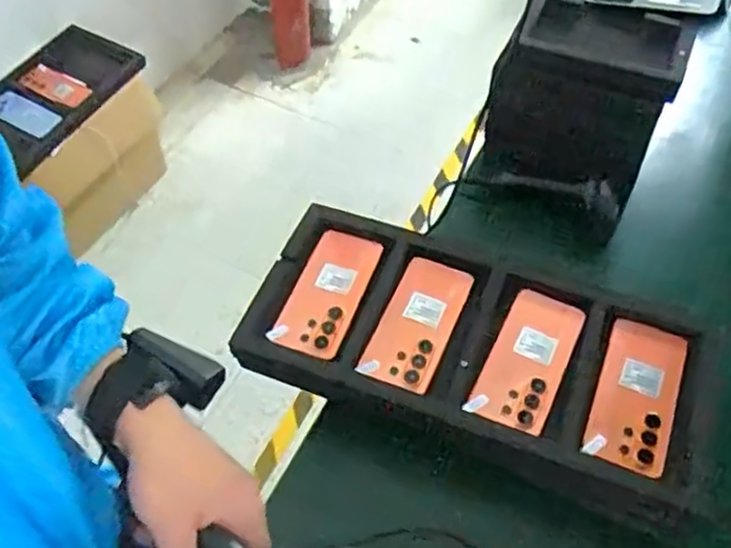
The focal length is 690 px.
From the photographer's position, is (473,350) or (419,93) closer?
(473,350)

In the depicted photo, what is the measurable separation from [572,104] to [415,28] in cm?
170.6

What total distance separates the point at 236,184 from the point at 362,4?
0.76m

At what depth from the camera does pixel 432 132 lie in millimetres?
2155

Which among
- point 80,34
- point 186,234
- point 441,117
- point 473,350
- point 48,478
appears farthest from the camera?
point 441,117

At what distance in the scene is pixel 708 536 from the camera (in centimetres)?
60.8

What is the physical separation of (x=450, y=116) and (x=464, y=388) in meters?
1.64

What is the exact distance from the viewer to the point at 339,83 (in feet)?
7.42

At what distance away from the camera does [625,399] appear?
714mm

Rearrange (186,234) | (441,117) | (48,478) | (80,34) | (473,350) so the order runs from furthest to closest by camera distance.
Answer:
(441,117)
(186,234)
(80,34)
(473,350)
(48,478)

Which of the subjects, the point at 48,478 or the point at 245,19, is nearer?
the point at 48,478

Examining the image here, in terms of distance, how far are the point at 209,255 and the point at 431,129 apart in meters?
0.79

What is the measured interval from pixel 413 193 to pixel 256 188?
0.48 metres

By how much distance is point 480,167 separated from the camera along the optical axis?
0.99 m

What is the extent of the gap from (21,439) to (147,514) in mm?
98

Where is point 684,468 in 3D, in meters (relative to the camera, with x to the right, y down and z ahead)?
(0.314, 0.192, 0.678)

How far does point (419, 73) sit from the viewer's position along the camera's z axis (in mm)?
2357

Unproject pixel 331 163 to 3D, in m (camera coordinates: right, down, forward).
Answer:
(-0.105, -0.339, 2.118)

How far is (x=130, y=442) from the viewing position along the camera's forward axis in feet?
1.38

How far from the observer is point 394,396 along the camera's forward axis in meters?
0.70

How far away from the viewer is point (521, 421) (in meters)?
0.70

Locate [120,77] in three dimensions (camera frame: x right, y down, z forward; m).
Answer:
(-0.571, -0.457, 1.601)

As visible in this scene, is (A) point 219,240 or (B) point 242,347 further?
(A) point 219,240
